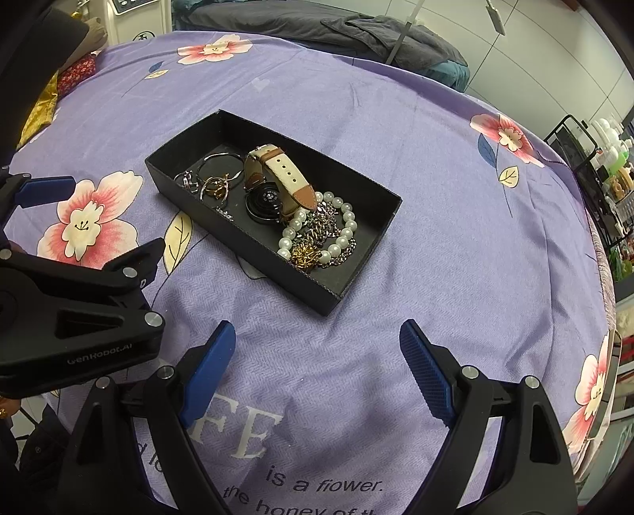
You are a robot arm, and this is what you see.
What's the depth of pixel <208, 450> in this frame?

108 millimetres

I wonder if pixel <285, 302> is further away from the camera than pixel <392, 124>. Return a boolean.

false

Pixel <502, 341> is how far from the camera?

164 millimetres

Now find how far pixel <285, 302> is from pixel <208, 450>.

119 millimetres

